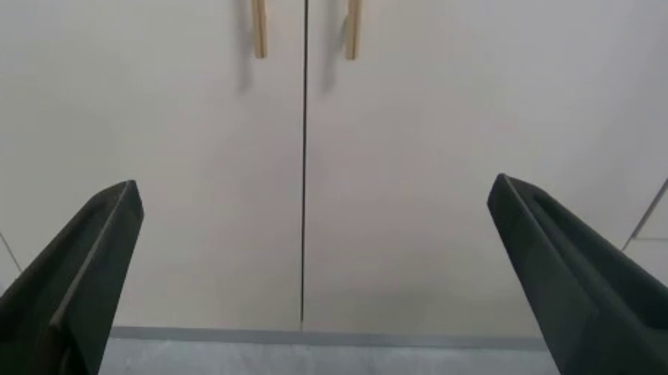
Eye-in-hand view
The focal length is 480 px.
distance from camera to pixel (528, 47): 47 cm
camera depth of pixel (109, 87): 47 cm
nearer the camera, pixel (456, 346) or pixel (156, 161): pixel (156, 161)
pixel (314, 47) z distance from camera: 46 cm
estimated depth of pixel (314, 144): 52 cm
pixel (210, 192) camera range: 56 cm
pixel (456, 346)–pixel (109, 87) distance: 69 cm
